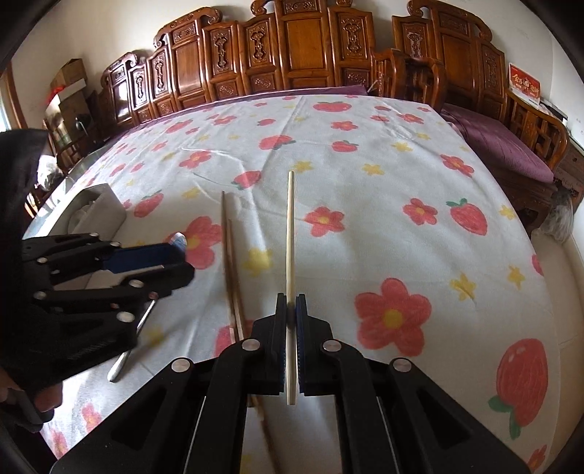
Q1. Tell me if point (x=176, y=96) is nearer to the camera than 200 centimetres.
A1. Yes.

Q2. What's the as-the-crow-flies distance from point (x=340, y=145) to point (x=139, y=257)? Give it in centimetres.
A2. 26.9 centimetres.

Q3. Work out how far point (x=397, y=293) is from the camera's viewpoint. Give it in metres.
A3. 0.143 metres.

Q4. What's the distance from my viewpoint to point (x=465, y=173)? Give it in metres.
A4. 0.221 metres.

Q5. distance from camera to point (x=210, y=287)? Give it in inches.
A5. 6.5 inches.

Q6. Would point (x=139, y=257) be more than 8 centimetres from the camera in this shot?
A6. Yes.

